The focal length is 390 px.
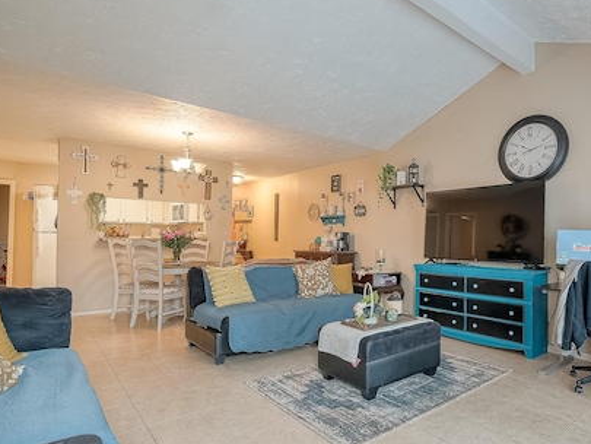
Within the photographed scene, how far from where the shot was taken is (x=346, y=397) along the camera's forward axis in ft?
8.70

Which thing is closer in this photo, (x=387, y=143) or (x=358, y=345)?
(x=358, y=345)

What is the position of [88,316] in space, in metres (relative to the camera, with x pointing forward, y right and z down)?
(5.84, -2.72, 1.29)

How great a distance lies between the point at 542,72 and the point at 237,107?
318cm

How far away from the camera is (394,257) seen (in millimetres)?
5308

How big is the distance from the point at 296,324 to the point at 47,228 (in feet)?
19.5

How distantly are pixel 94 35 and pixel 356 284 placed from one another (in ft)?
12.3

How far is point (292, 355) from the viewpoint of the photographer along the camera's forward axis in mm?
3684

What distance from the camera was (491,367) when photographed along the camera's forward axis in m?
3.12

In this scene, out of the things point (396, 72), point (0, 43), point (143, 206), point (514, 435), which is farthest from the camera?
point (143, 206)

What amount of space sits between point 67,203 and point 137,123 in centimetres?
176

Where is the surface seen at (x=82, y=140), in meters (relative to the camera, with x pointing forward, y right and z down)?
(5.99, -2.83, -1.10)

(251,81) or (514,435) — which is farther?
(251,81)

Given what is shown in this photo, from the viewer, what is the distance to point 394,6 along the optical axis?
3075 mm

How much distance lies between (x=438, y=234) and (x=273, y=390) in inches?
107

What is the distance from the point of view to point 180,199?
6.74m

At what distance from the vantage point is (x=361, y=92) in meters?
4.24

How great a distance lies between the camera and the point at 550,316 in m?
3.53

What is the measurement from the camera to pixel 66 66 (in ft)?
11.9

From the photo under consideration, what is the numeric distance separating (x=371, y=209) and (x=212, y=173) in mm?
2868

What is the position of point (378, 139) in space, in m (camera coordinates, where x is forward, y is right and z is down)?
(5.24, 1.18, -1.13)

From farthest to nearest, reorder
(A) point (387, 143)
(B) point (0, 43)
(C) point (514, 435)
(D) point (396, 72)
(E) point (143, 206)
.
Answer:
(E) point (143, 206), (A) point (387, 143), (D) point (396, 72), (B) point (0, 43), (C) point (514, 435)
